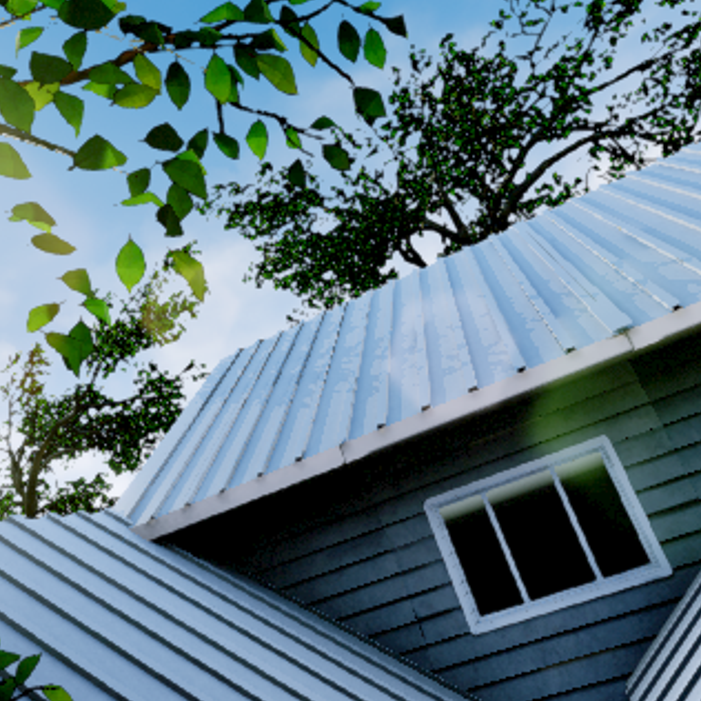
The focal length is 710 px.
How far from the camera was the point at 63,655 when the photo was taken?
186 inches

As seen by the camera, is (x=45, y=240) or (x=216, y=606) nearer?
(x=45, y=240)

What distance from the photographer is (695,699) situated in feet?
16.3

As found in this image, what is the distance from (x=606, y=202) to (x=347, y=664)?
8267 millimetres

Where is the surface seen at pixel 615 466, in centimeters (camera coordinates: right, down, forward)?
(259, 114, 728)

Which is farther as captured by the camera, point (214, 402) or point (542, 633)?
point (214, 402)

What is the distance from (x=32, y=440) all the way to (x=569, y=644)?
17.8 meters

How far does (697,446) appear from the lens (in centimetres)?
713

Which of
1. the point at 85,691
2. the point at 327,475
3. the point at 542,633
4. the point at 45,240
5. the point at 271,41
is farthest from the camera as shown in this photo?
the point at 327,475

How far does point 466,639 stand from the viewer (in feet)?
24.3

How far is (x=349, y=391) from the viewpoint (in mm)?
8717

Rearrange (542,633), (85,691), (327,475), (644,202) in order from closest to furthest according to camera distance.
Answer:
(85,691) → (542,633) → (327,475) → (644,202)

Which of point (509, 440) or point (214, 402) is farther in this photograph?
point (214, 402)

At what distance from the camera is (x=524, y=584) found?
7.40m

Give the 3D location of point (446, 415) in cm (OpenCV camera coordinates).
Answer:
(93, 65, 722)

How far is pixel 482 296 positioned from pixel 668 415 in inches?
133

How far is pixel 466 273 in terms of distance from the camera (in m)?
11.5

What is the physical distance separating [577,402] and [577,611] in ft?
6.68

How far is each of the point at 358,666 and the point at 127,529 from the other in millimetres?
3008

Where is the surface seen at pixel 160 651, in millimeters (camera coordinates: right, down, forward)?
(-1497, 2333, 5500)

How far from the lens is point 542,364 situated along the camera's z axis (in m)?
7.04

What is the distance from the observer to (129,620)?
5731 mm

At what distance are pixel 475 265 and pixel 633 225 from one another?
252cm
